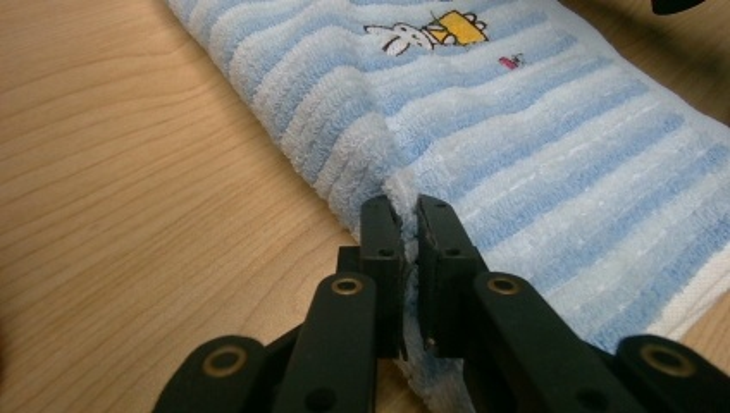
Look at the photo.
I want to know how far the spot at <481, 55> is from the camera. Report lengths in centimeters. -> 15.2
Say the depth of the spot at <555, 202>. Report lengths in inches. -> 4.2
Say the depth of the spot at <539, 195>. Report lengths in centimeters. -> 10.7
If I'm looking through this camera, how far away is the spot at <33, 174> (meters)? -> 0.119
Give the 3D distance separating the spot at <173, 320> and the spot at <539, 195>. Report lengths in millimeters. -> 108
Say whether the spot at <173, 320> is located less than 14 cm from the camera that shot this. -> yes
